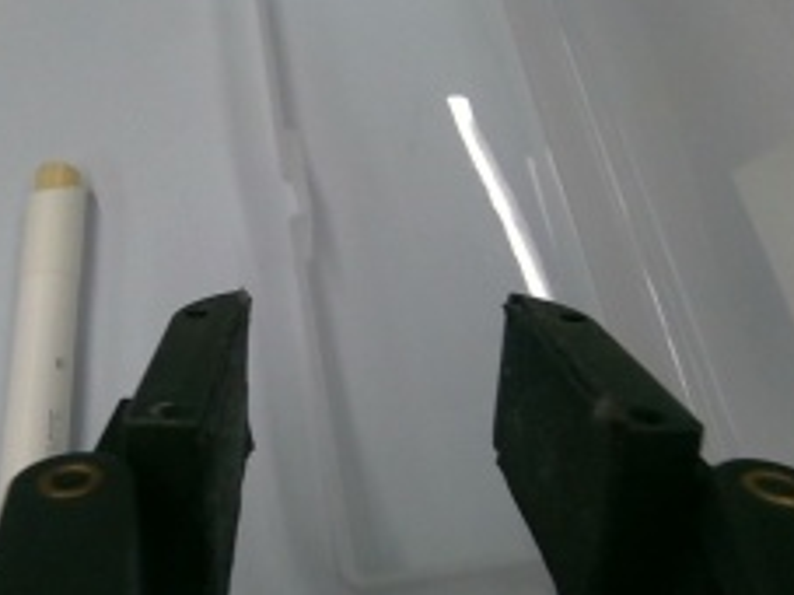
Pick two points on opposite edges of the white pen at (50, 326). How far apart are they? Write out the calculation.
Real span ≈ 1.2 cm
Endpoints: (16, 324), (75, 329)
Span in pixels = √((75 − 16)² + (329 − 324)²) = 59 px
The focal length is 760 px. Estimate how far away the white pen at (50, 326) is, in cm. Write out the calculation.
Depth = focal length × real span ÷ span in pixels = 760 × 1.2 ÷ 59 = 15.5 cm
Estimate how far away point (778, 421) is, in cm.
16.4
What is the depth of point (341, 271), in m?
0.18
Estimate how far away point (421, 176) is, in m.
0.19
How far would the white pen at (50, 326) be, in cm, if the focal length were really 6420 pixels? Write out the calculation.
Depth = focal length × real span ÷ span in pixels = 6420 × 1.2 ÷ 59 = 130.6 cm
